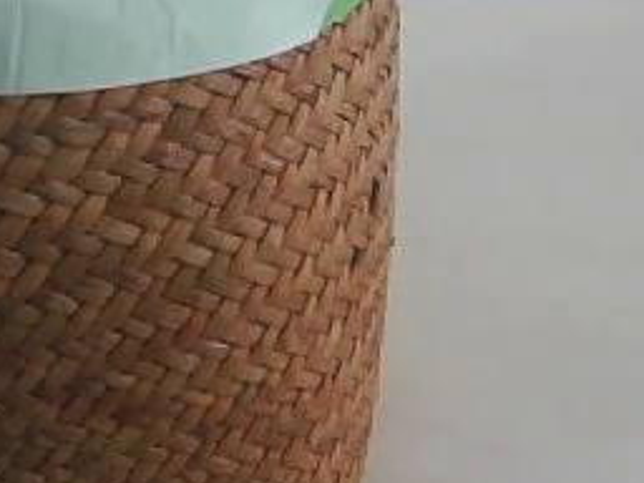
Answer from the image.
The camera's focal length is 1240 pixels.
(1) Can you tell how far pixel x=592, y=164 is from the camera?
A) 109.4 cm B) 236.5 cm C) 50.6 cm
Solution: C
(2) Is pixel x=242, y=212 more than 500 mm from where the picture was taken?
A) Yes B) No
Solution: B
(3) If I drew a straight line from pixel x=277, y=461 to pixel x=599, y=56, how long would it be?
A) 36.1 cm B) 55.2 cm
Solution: A
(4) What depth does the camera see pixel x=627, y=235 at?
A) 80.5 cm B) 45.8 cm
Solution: B
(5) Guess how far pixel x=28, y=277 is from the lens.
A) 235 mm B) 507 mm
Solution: A
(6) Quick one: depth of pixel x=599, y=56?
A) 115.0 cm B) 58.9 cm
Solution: B
